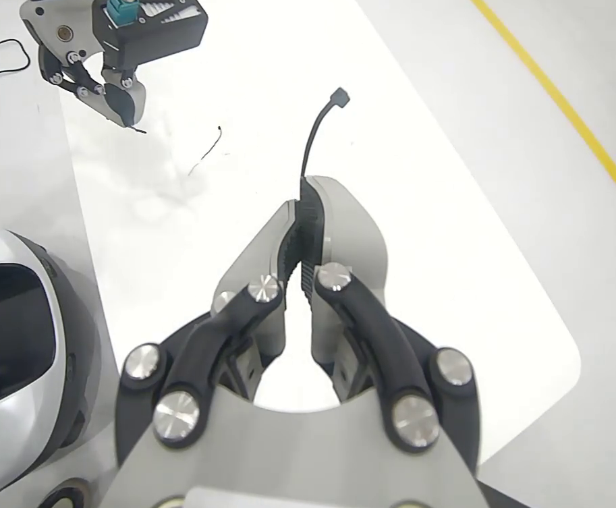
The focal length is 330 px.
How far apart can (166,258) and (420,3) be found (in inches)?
83.12

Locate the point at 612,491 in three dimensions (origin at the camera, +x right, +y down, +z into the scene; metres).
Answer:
(1.072, 0.842, 1.219)

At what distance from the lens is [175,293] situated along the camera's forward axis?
419 mm

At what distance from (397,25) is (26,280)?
195.2cm

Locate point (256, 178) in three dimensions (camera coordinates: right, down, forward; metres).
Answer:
(-0.070, -0.114, 0.481)

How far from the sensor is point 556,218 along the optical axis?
4.813 feet

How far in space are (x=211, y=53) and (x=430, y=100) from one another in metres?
1.32

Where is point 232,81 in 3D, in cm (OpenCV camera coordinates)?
(-12.3, -29.4, 51.4)

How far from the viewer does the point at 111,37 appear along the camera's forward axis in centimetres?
17.1

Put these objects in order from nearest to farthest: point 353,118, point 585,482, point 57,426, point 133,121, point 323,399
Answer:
1. point 133,121
2. point 323,399
3. point 353,118
4. point 57,426
5. point 585,482

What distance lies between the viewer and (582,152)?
1616 millimetres

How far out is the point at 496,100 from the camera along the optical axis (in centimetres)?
159.6

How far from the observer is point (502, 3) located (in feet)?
6.09

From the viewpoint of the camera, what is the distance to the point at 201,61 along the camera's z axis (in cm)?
51.0

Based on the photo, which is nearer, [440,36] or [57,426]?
[57,426]

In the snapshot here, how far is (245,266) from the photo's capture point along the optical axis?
103 mm

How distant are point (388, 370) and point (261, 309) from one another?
0.03 metres

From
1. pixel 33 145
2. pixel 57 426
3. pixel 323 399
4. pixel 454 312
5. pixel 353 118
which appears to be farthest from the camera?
pixel 33 145

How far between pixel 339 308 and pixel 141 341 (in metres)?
0.39

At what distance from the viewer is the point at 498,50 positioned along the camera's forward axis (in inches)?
67.27

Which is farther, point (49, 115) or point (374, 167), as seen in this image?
point (49, 115)

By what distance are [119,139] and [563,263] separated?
1680mm

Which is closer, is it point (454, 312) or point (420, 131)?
point (454, 312)
